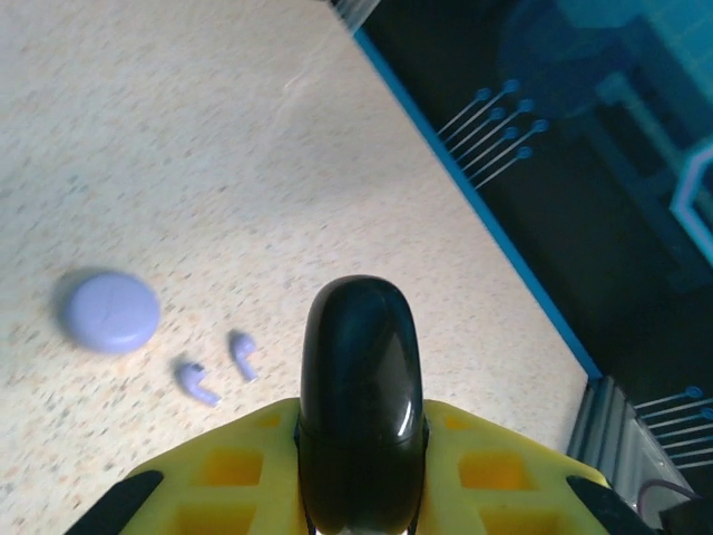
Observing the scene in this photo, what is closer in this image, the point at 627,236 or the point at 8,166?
the point at 8,166

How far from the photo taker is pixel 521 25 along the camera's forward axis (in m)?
0.607

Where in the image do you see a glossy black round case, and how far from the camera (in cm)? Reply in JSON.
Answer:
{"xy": [360, 390], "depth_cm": 6.5}

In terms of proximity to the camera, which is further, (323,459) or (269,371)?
(269,371)

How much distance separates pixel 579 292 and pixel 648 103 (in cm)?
27.9

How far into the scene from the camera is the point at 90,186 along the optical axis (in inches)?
11.32

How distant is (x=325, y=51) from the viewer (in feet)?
1.965

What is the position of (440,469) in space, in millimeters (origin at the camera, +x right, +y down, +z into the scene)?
(12, 29, 62)

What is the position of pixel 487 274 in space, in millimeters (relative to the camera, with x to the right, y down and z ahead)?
(176, 11, 583)

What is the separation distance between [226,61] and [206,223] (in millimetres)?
213

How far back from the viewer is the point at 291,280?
1.183 feet

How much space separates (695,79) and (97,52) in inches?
25.47

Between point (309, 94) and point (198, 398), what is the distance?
1.264 feet

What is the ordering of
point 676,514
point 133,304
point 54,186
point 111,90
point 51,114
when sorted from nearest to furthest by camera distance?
1. point 133,304
2. point 54,186
3. point 51,114
4. point 111,90
5. point 676,514

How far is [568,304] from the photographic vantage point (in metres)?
0.685

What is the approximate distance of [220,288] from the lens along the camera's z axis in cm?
31.4

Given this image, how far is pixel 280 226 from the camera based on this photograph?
15.04 inches

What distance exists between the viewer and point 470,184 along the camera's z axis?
0.715m
